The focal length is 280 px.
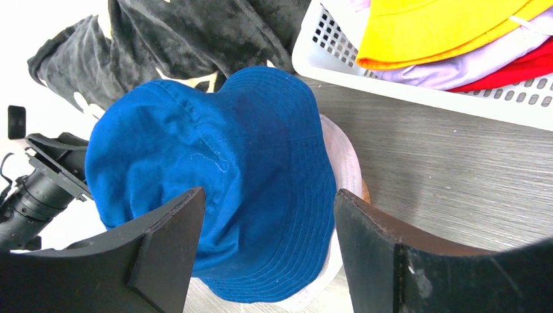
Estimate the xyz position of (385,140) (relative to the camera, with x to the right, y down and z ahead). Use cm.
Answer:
(14.6, -2.5, 36.6)

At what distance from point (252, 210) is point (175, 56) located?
0.346m

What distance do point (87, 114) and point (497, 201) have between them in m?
0.731

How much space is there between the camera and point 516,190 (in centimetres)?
26.6

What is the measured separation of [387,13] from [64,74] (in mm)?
608

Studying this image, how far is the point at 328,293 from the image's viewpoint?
37.2cm

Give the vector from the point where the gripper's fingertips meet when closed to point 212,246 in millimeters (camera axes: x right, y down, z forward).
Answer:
(-39, 43, 49)

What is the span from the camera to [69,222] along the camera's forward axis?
734 millimetres

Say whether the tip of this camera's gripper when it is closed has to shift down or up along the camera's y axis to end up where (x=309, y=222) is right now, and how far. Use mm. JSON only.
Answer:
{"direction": "down", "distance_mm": 33}

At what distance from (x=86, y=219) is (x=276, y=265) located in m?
0.742

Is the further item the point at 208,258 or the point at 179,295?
the point at 208,258

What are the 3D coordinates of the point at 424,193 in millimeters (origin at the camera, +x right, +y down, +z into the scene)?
(173, 39, 320)

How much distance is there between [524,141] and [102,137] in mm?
380

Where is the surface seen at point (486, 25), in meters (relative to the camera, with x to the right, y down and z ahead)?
(0.195, -0.123, 0.255)

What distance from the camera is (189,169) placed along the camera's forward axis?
22.6 cm

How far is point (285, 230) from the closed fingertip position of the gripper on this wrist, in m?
0.082

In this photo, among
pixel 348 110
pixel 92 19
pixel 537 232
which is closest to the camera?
pixel 537 232

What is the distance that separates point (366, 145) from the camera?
0.381m

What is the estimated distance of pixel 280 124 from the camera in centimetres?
21.5

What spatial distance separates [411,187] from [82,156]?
39.6 cm

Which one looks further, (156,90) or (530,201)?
(530,201)

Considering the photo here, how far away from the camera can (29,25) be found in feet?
2.043

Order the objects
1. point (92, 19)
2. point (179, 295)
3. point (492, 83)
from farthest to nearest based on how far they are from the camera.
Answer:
1. point (92, 19)
2. point (492, 83)
3. point (179, 295)

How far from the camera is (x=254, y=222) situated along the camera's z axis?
0.666ft

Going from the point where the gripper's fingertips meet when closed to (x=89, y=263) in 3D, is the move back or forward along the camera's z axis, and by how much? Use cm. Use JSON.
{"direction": "back", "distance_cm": 9.2}

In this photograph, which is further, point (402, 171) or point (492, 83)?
point (402, 171)

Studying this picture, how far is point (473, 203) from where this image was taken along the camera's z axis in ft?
0.938
